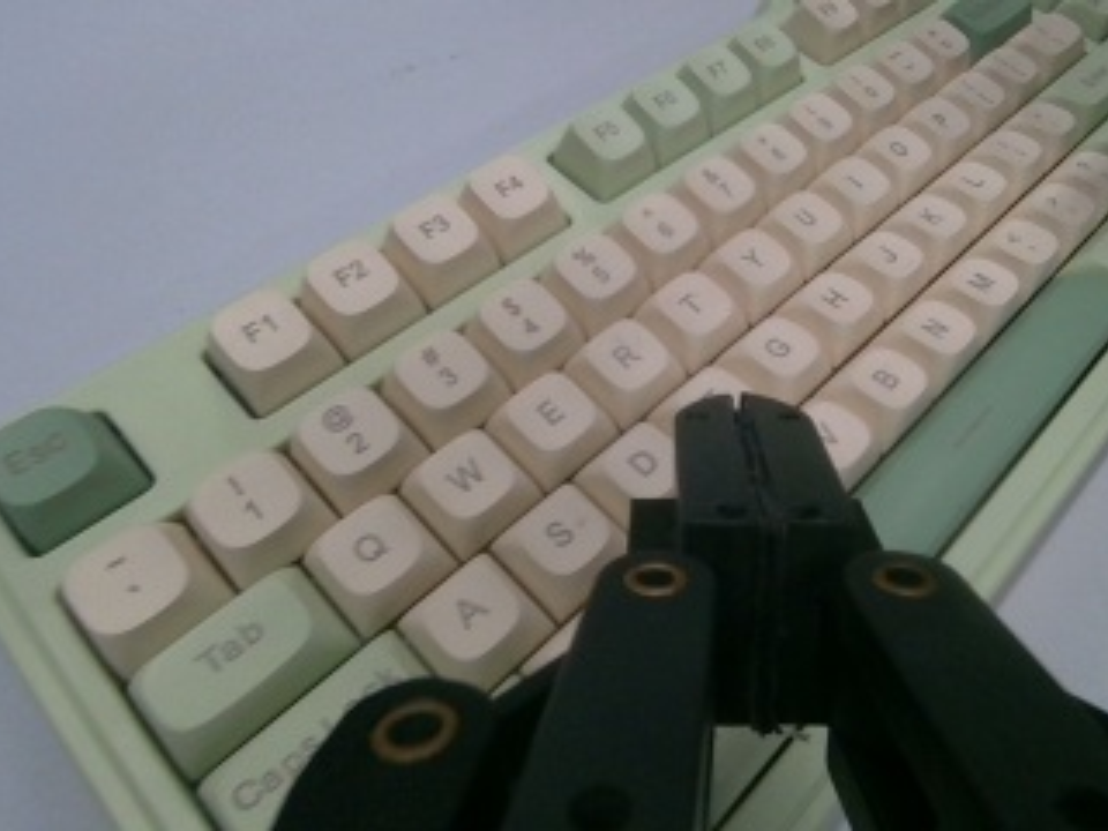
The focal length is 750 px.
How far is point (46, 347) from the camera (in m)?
0.176
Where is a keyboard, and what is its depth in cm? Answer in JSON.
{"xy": [881, 223], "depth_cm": 17.9}
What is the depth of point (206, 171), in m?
0.213
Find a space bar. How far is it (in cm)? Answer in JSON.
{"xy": [929, 483], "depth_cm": 13.6}
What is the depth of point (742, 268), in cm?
15.9
